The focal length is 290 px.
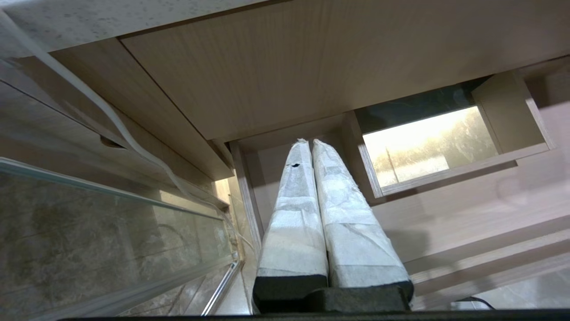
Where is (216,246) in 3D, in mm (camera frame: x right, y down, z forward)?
(-157, 196, 699)

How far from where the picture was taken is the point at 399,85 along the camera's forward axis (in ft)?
1.61

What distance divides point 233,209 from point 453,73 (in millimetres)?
654

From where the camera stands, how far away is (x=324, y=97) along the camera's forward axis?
0.45 meters

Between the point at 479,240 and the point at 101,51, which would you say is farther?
the point at 479,240

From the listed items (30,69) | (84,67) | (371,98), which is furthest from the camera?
(371,98)

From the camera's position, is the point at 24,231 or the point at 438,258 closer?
the point at 24,231

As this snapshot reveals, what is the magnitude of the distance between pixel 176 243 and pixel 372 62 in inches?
16.26

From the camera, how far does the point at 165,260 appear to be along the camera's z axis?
1.425 ft

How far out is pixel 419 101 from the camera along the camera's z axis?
2.532ft

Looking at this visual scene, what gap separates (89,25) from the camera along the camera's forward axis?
18.5 cm

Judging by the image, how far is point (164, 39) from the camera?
0.825 ft

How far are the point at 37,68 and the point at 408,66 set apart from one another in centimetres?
42.9

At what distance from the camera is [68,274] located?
25.4 cm

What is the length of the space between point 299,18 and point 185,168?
34.4cm

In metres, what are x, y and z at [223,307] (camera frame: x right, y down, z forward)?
(-0.165, 0.405, 0.825)

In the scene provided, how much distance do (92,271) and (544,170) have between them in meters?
0.97

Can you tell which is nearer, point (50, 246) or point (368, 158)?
point (50, 246)

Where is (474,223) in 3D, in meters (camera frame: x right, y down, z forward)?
(0.465, 0.139, 0.689)

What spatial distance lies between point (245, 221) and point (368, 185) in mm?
444

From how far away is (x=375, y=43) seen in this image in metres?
0.35

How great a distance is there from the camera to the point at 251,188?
647mm

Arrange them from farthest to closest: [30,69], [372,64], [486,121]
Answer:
[486,121], [372,64], [30,69]
